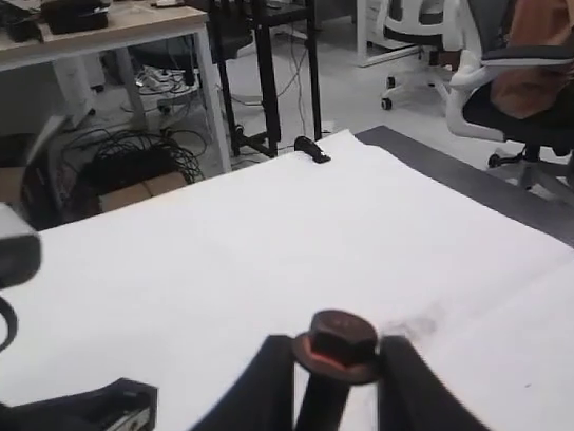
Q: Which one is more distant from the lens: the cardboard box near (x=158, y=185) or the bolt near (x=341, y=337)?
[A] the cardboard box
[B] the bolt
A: A
